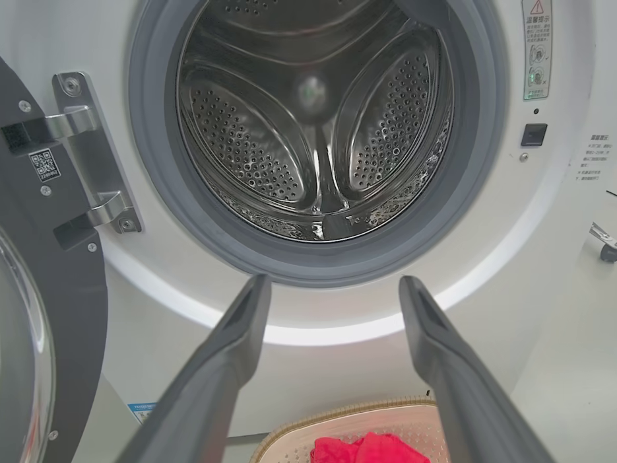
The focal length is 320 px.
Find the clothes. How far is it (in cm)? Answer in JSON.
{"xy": [371, 456], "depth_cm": 36.4}
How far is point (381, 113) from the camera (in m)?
0.574
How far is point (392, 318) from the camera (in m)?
0.396
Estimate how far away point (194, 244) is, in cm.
32.4
